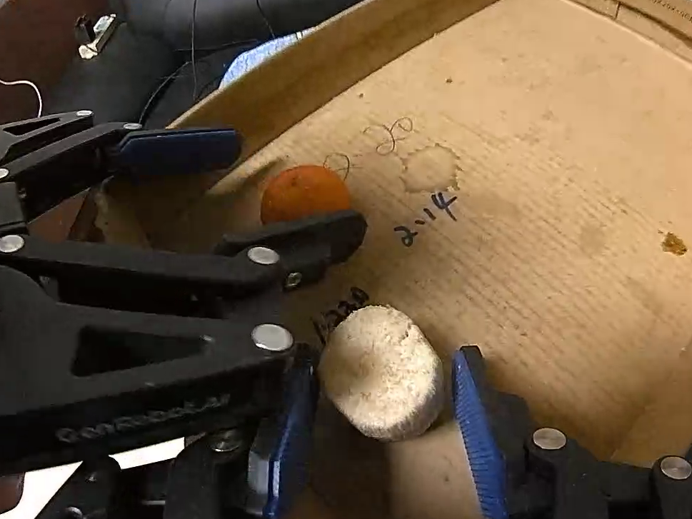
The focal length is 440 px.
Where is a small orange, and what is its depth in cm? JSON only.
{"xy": [301, 192], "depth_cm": 14.9}
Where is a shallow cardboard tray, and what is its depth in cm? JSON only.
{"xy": [614, 143], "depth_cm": 17.4}
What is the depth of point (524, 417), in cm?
8.5
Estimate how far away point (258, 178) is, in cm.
19.0
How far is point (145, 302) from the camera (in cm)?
8.4
